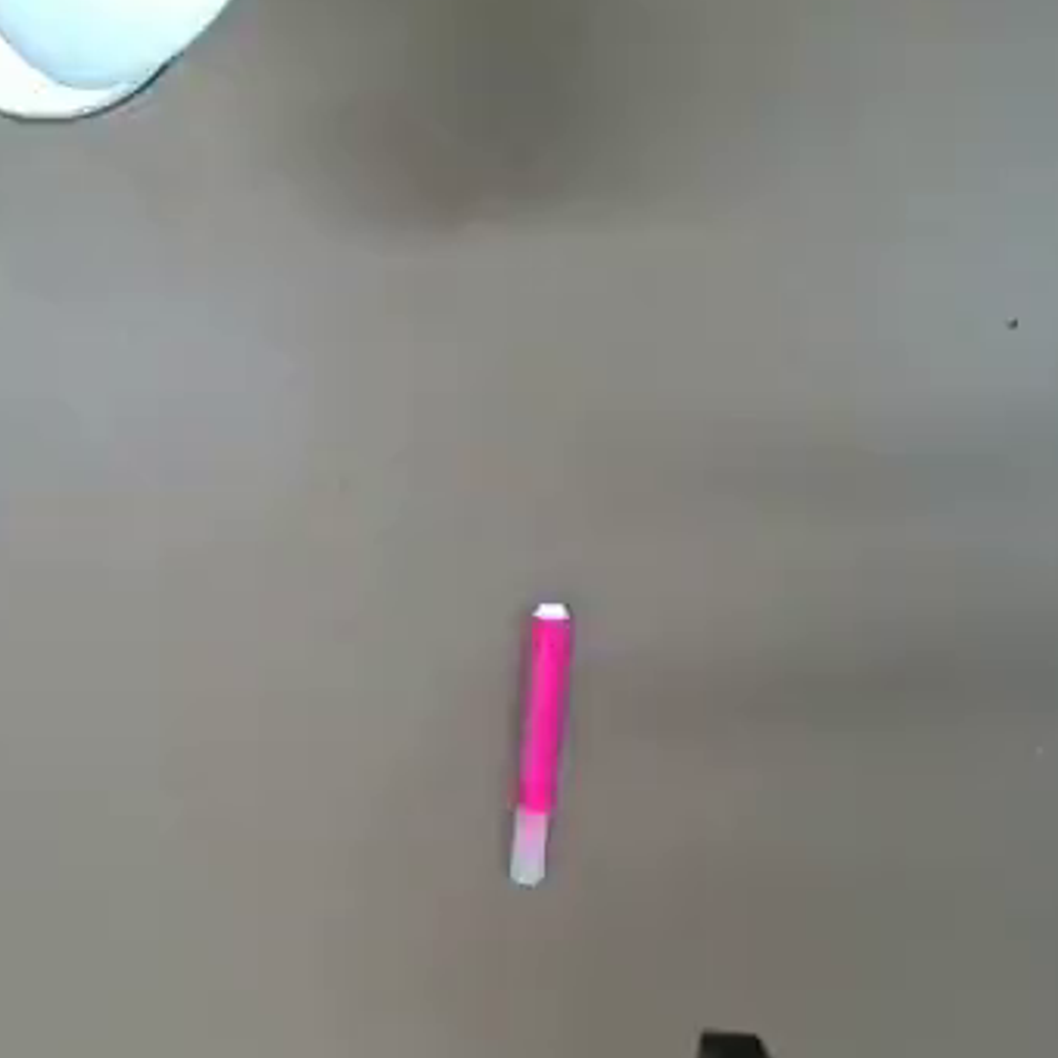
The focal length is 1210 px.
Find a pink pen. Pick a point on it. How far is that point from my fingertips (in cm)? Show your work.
Where the fingertips would meet: pixel (349, 1050), depth ≈ 15.6 cm
Pink pen: pixel (549, 655), depth ≈ 54.6 cm
Ahead = object depth - fingertip depth = 54.6 - 15.6 = 39.0 cm
Right of the fingertips ≈ 6.9 cm
Down from the fingertips ≈ -5.2 cm
Distance = √(ahead² + right² + down²) = √(39.0² + 6.9² + (-5.2)²) = 39.9 cm
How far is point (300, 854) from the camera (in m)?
0.579
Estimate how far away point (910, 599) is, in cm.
54.3
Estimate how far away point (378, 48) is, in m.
0.505
